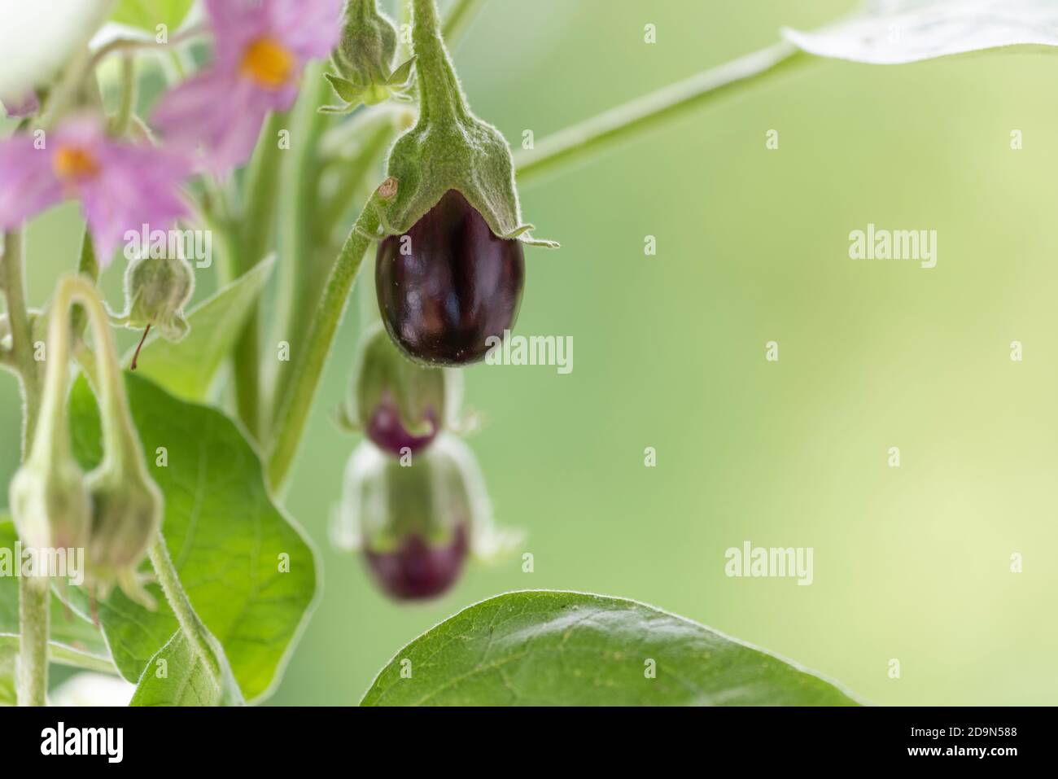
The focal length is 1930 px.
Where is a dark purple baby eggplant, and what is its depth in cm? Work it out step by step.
Pixel: (448, 285)
Edge pixels: (434, 363), (464, 198)
Span in the image = √((464 - 434)² + (363 - 198)²) = 168 px
True span ≈ 3.4 cm
Distance = focal length · true span / span in the image = 1930 · 3.4 / 168 = 39.1 cm
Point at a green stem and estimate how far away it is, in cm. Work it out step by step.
Pixel: (299, 233)
Edge pixels: (267, 439), (314, 64)
Span in the image = √((314 - 267)² + (439 - 64)²) = 378 px
True span ≈ 9.9 cm
Distance = focal length · true span / span in the image = 1930 · 9.9 / 378 = 50.5 cm
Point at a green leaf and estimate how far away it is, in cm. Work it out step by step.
Pixel: (585, 658)
Edge pixels: (399, 654), (856, 701)
Span in the image = √((856 - 399)² + (701 - 654)²) = 459 px
True span ≈ 8.8 cm
Distance = focal length · true span / span in the image = 1930 · 8.8 / 459 = 37.0 cm
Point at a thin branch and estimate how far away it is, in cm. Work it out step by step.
Pixel: (652, 110)
Edge pixels: (517, 168), (797, 51)
Span in the image = √((797 - 517)² + (168 - 51)²) = 303 px
True span ≈ 7.9 cm
Distance = focal length · true span / span in the image = 1930 · 7.9 / 303 = 50.3 cm
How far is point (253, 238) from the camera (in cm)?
50.0
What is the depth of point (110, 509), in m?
0.326
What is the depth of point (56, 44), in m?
0.310
